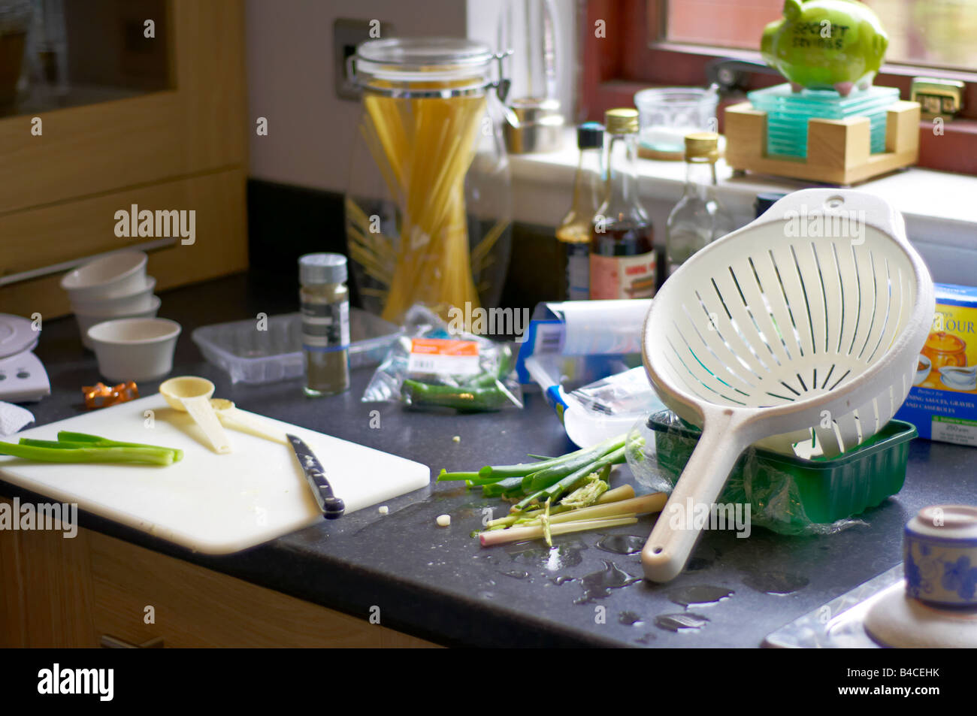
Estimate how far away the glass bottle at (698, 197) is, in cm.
195.4
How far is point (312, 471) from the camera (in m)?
1.751
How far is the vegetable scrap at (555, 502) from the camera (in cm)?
173.7
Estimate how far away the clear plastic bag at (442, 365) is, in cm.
192.7
